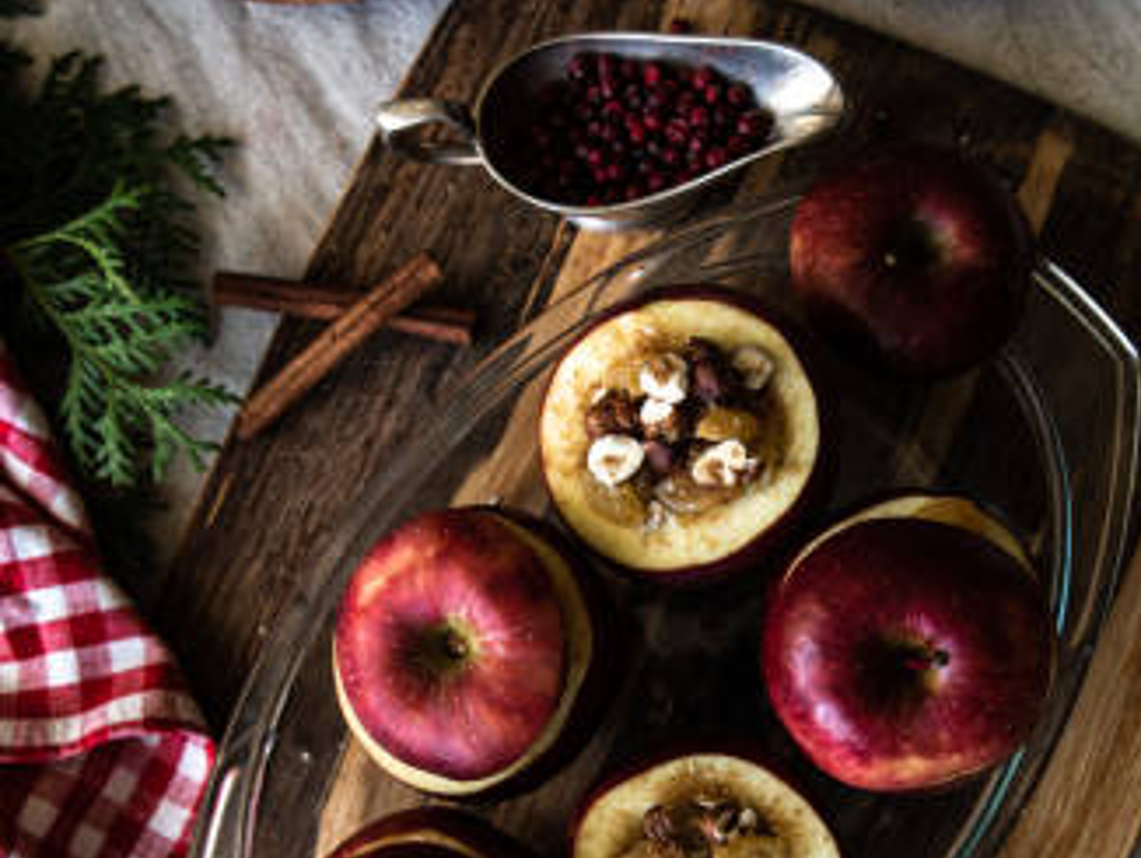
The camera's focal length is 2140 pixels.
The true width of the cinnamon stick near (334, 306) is 1.0 centimeters.
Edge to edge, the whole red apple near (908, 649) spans 7.1 centimeters.
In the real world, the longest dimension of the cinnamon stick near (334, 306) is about 7.6 centimeters.
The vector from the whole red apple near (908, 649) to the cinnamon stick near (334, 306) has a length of 21.0 centimeters.
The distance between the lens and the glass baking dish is 60.3 centimeters.
